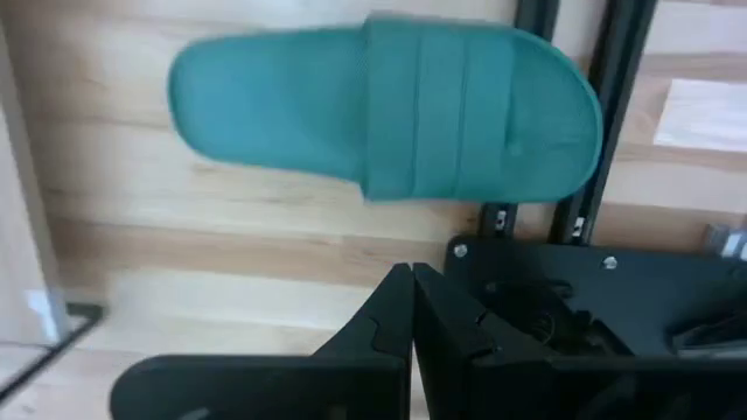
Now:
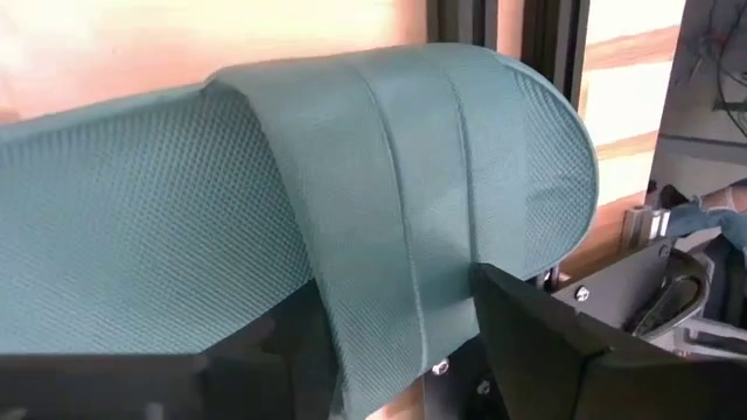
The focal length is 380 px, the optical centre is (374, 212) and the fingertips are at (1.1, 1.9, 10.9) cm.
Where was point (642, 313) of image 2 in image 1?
[695, 327]
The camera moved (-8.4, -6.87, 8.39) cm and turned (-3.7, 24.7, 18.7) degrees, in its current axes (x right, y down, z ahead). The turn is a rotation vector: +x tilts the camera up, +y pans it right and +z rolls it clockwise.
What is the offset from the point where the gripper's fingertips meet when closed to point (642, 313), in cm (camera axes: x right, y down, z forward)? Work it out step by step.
Match in image 1: (695, 327)
Lens distortion: small
Without the rotation = (695, 327) rotated by (3.7, -24.7, -18.7) degrees = (490, 218)
Disparity in x = 490 - 642 = -152 px
Pixels from centre = 490 - 374 = 116 px
Depth = (focal length × move right - pixels from centre × move ahead) / disparity = (380 × (-8.4) - 116 × 8.39) / (-152) = (-3192 - 973.24) / (-152) = -4165.24 / (-152) = 27.4 cm
Right of the camera ≈ 19.6 cm
Down from the camera ≈ 7.4 cm
From the fingertips = (right, down, depth) - fingertips = (19.6, 7.4, 27.4) - (1.1, 1.9, 10.9) = (18.5, 5.5, 16.5) cm
Is that point where the fingertips would close? no
